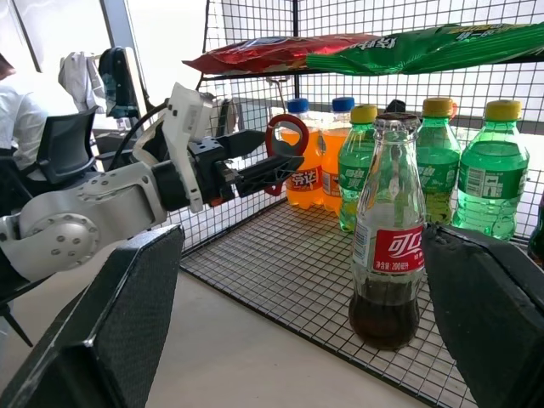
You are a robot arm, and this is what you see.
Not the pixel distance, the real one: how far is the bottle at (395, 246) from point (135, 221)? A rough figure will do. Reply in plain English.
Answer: The distance from the bottle at (395, 246) to point (135, 221) is 21cm.
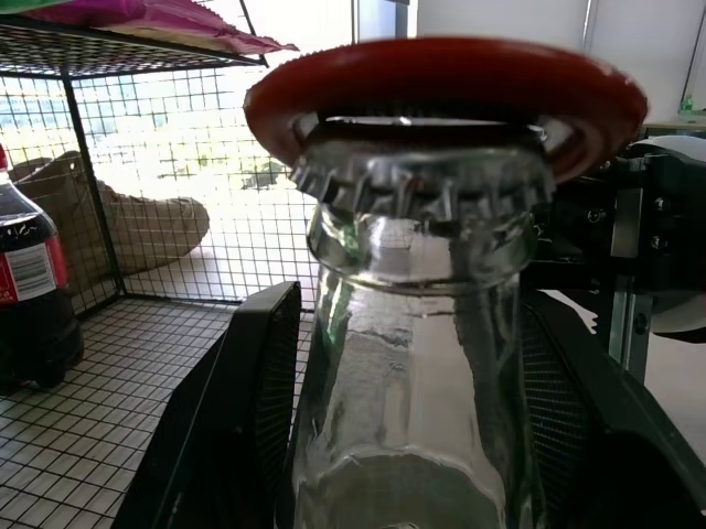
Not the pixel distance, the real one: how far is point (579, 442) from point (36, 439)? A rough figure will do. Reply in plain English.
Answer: The distance from point (579, 442) to point (36, 439) is 28cm.
